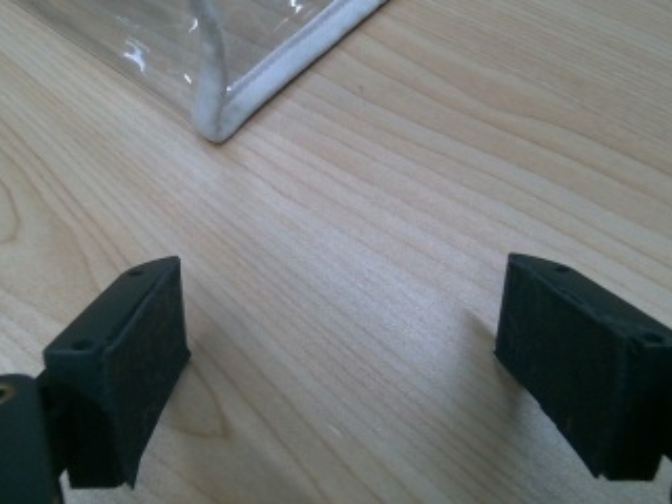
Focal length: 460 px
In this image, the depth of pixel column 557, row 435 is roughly 0.105 m.
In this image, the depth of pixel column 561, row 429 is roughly 0.078 m.
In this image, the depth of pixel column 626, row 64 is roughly 0.165 m.
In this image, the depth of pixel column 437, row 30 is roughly 0.169 m.
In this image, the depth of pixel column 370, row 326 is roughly 0.115 m.
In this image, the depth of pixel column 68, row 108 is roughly 0.144 m.
